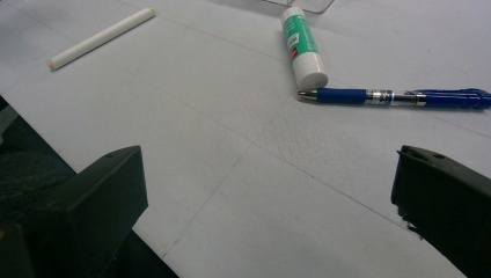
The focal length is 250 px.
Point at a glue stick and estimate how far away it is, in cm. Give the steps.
Pixel: (309, 71)
Edge pixels: (289, 51), (315, 45)
Size in pixels = sqrt((315 - 289)^2 + (51 - 45)^2) = 27 px
True size: about 2.3 cm
Distance from the camera = focal length * true size / size in pixels = 250 * 2.3 / 27 = 21.3 cm
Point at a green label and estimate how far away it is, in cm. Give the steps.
Pixel: (300, 43)
Edge pixels: (286, 40), (310, 31)
Size in pixels = sqrt((310 - 286)^2 + (40 - 31)^2) = 26 px
True size: about 2.3 cm
Distance from the camera = focal length * true size / size in pixels = 250 * 2.3 / 26 = 22.1 cm
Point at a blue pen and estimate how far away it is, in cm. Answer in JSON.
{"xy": [468, 97], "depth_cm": 18.9}
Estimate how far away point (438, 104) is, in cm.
19.4
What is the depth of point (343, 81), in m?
0.226
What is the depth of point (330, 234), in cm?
16.5
